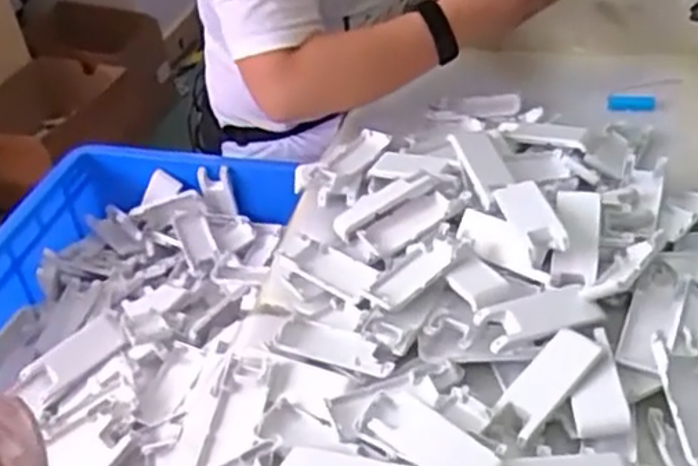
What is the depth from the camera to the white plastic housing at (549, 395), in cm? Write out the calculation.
Edge pixels: (600, 344), (515, 442)
Real size across the line of sight ~ 9.6 cm
Size in pixels = sqrt((600 - 515)**2 + (442 - 344)**2) = 130 px
Focal length ~ 840 px
Distance from the camera = focal length * real size / size in pixels = 840 * 9.6 / 130 = 62.0 cm
